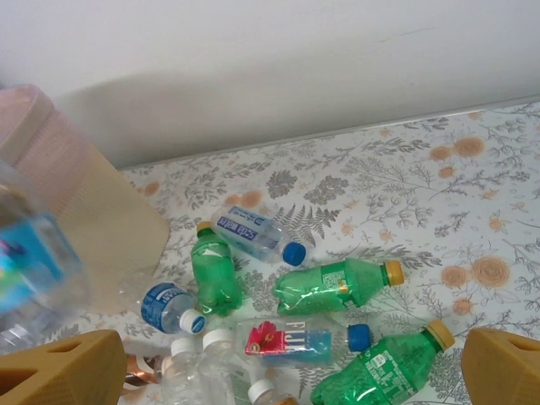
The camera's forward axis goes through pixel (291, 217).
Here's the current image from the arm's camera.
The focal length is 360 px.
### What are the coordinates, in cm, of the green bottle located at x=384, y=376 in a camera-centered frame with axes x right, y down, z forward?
(9.1, 15.6, 34.9)

